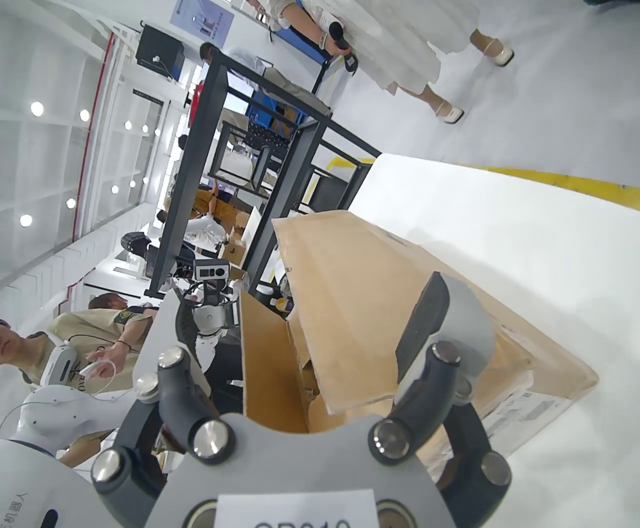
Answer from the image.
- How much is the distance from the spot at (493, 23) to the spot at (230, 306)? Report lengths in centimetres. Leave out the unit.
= 204.2
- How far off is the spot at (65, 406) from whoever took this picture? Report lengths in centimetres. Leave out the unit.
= 45.6
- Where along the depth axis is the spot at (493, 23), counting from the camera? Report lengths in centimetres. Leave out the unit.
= 121.6
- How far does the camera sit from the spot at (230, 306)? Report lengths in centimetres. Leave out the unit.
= 43.1
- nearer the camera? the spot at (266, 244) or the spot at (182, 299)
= spot at (182, 299)
